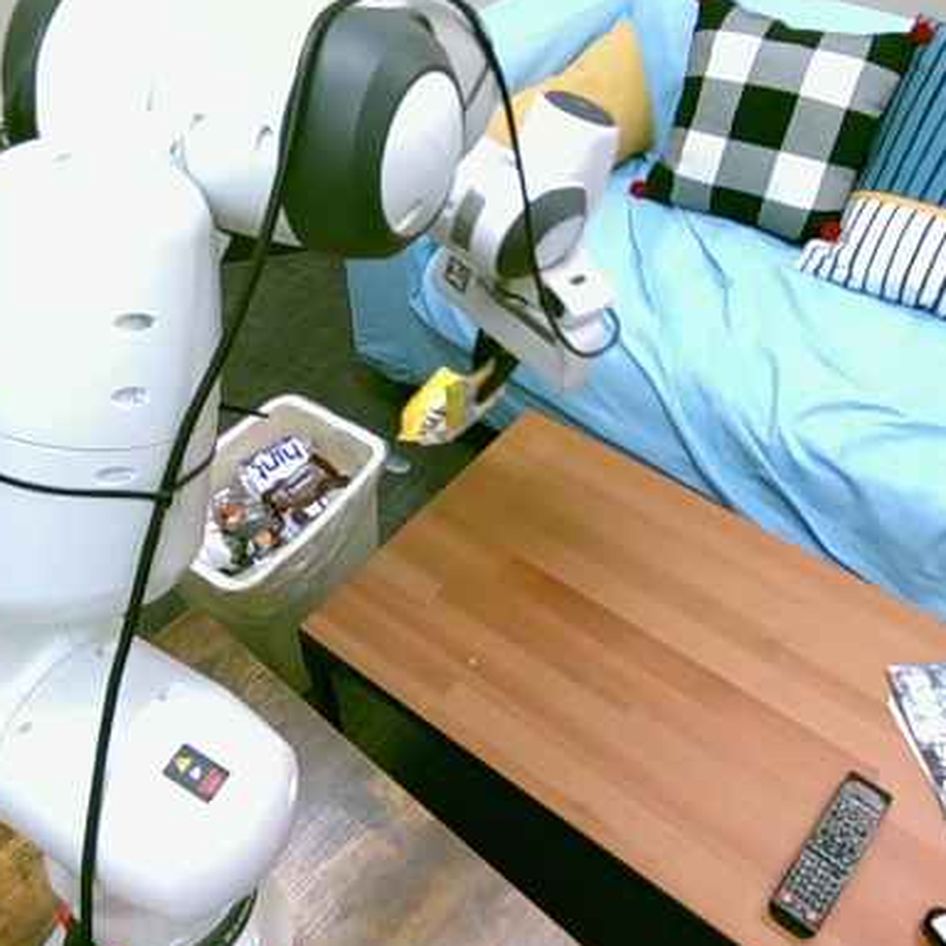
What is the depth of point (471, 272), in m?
0.973
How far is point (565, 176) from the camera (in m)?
0.789
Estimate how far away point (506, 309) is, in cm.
95.3
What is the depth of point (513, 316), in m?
0.949
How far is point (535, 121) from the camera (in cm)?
79.9
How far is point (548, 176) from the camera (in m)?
0.775
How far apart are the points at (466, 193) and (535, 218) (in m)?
0.060
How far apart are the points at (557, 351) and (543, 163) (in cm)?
19.9
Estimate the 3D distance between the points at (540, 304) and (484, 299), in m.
0.094
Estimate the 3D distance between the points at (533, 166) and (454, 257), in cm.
21.7
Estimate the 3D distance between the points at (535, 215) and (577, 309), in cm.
13.6
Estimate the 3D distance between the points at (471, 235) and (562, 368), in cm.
19.2
